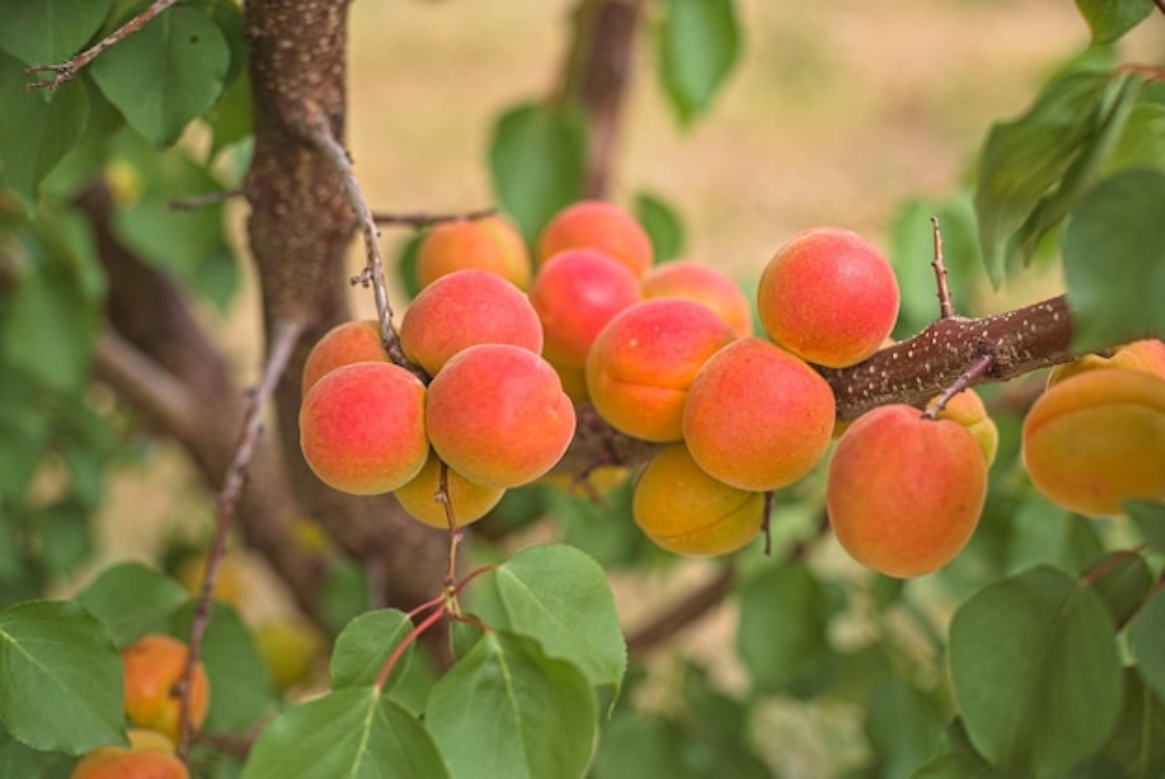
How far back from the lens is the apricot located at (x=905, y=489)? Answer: The depth is 550mm.
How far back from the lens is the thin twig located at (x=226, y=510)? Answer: The depth is 666mm.
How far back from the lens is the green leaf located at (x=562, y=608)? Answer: The depth is 563mm.
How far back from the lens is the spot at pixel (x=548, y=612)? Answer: The depth is 563mm.
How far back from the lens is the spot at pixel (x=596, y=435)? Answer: The depth is 654mm.
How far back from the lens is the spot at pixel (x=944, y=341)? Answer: The depth is 572mm.
